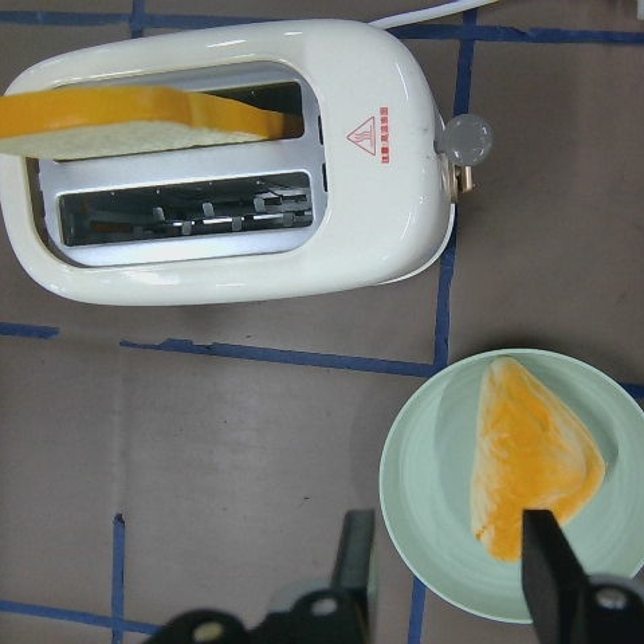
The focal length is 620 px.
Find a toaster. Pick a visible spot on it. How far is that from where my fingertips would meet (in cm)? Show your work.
Where the fingertips would meet: pixel (448, 551), depth: about 16.0 cm
Toaster: pixel (340, 207), depth: about 29.0 cm
Ahead = object depth - fingertip depth = 29.0 - 16.0 = 13.0 cm
Right of the fingertips: about -4.2 cm
Down from the fingertips: about -11.2 cm
Total distance = sqrt(ahead^2 + right^2 + down^2) = sqrt(13.0^2 + (-4.2)^2 + (-11.2)^2) = 17.7 cm
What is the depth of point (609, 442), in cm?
44.0
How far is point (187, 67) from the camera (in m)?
0.29
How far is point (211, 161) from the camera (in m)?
0.30
